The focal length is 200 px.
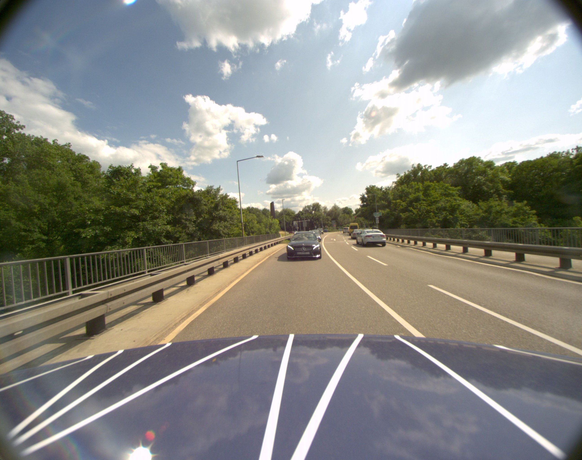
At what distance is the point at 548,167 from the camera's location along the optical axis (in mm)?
44118

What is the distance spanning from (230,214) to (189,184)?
583 centimetres

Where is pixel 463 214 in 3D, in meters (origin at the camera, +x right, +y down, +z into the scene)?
(26.84, -2.72, 32.11)

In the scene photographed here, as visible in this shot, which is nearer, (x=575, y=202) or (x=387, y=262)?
(x=387, y=262)

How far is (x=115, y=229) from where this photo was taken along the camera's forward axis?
16.0m

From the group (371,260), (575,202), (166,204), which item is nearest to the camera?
(371,260)

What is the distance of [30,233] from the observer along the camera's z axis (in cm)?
2046

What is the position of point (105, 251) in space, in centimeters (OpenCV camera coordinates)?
(-1337, 140, 1468)

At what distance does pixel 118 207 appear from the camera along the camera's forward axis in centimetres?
1563

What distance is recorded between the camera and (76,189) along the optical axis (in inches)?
926

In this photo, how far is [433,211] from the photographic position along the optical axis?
30.0 metres

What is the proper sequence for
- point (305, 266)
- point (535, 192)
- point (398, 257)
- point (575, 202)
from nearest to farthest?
point (305, 266) < point (398, 257) < point (575, 202) < point (535, 192)

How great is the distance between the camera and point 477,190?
4746cm

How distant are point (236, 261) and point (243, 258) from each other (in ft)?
4.21

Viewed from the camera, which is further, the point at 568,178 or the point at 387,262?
the point at 568,178

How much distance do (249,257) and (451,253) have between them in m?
11.3

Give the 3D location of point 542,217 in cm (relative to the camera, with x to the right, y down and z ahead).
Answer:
(5071, -309, 4145)

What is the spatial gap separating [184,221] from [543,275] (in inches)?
780

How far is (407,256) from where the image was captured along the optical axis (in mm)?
11280

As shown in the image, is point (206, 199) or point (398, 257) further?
point (206, 199)

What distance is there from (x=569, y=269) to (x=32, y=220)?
4551cm

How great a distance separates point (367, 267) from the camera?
875cm

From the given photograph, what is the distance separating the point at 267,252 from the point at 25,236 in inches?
1208
